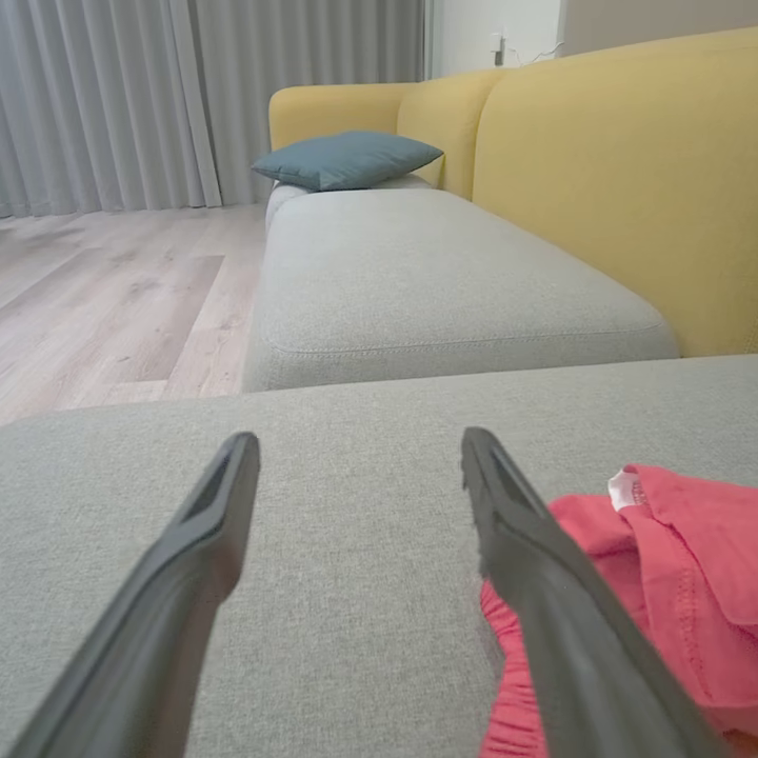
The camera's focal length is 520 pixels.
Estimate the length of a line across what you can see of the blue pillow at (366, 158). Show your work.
Physical span ≈ 64.6 cm
Edges: (253, 166), (442, 154)
Span in pixels = √((442 - 253)² + (166 - 154)²) = 189 px
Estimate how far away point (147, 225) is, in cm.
298.8
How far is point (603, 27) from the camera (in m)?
1.472
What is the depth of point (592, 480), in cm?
30.3
